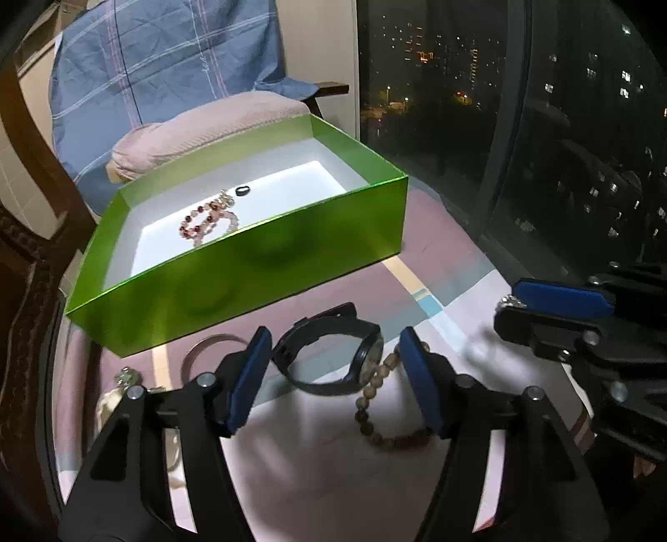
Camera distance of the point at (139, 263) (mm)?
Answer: About 237 millimeters.
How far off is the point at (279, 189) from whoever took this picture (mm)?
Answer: It's roughly 297 millimeters from the lens.
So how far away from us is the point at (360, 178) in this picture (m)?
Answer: It's 0.224 meters away.
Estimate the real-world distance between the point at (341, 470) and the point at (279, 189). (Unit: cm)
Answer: Straight line: 28.7 centimeters.
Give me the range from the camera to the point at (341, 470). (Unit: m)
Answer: Somewhere near 0.109 meters.
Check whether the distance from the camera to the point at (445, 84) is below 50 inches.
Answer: yep
